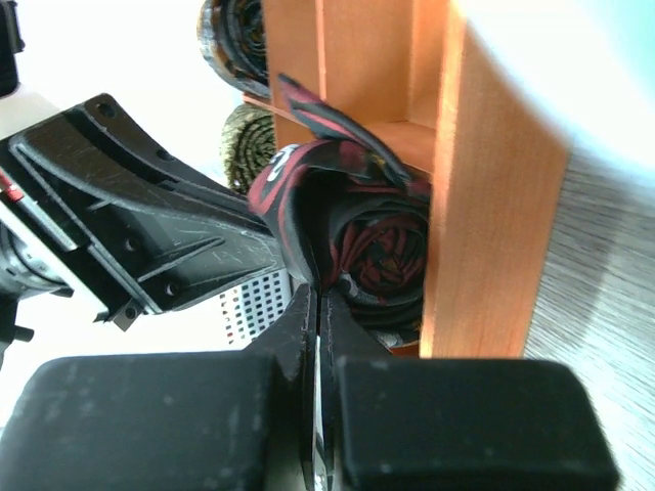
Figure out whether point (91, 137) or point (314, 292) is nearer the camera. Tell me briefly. The nearer one is point (314, 292).
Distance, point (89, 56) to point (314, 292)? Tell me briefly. Estimated: 24.2 in.
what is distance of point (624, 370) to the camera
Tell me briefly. Depth: 5.0 in.
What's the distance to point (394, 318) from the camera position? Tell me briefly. That's 5.7 in.
